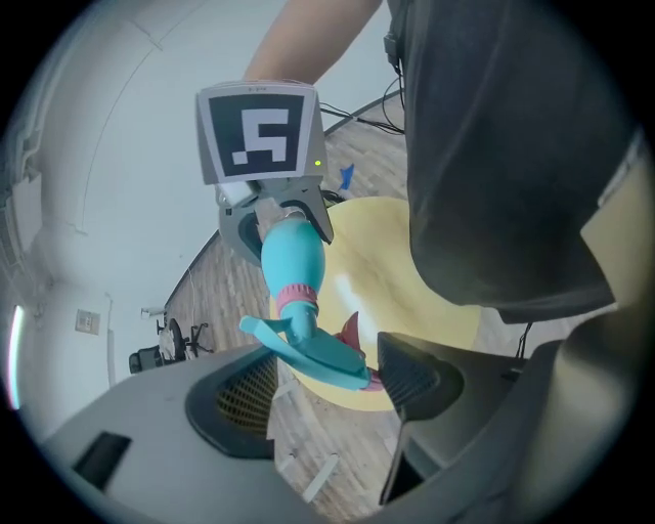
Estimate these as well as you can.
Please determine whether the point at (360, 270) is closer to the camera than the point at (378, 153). Yes
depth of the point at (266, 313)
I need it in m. 1.54
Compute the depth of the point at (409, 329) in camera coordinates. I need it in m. 0.36
